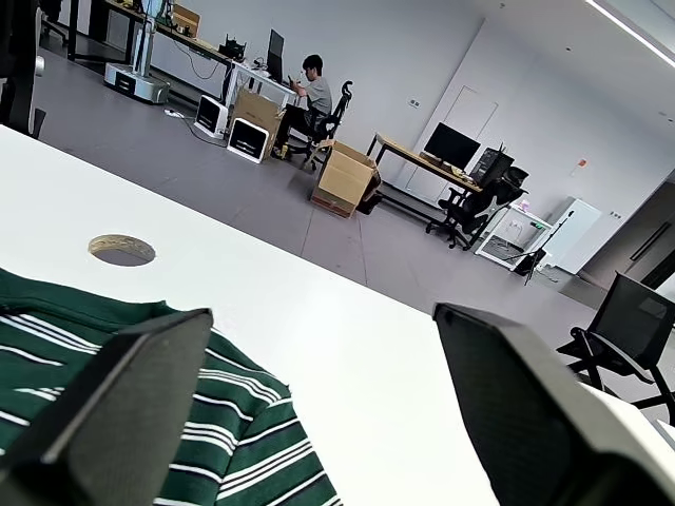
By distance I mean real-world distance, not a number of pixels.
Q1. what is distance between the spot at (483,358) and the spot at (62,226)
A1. About 38.1 centimetres.

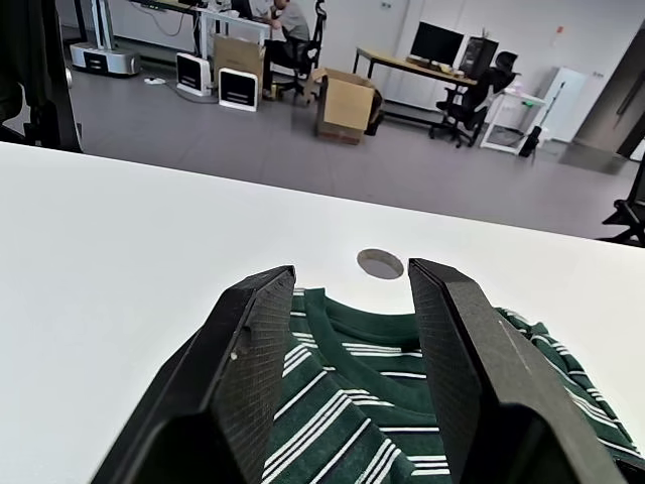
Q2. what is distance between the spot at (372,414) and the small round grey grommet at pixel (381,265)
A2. About 17.4 centimetres.

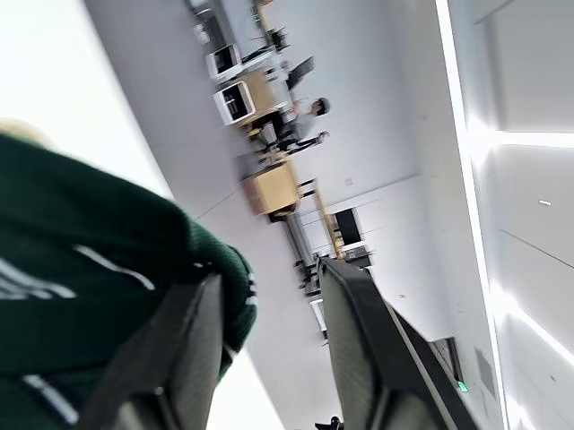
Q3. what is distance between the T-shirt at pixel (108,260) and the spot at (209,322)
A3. About 6.2 centimetres.

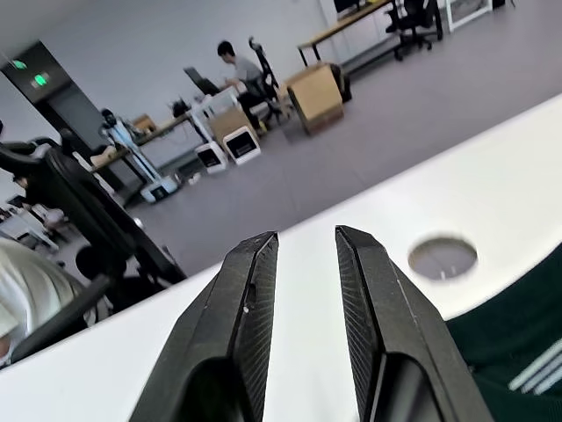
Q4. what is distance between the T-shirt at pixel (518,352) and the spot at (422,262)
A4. About 9.4 centimetres.

